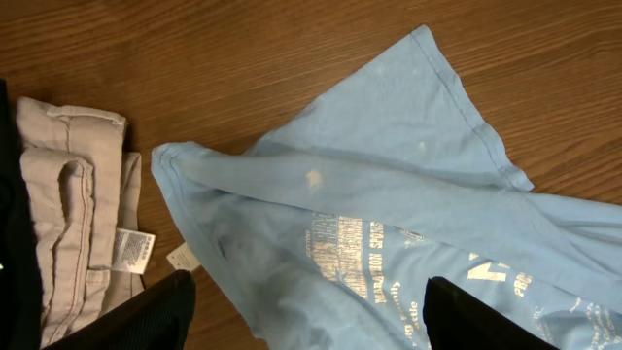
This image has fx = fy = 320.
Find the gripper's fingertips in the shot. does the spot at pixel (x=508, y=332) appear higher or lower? The spot at pixel (x=508, y=332) is lower in the shot.
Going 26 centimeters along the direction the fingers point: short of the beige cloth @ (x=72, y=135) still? no
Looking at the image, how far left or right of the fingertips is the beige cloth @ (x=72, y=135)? Just about 19.3 centimeters to the left.
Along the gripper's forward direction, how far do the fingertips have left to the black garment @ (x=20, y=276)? About 10.0 centimeters.
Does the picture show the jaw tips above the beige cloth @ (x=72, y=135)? No.
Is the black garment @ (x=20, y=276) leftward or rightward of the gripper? Confirmed: left.
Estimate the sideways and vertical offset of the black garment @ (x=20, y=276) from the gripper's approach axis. Shift 21.1 centimeters to the left and 9.4 centimeters down.
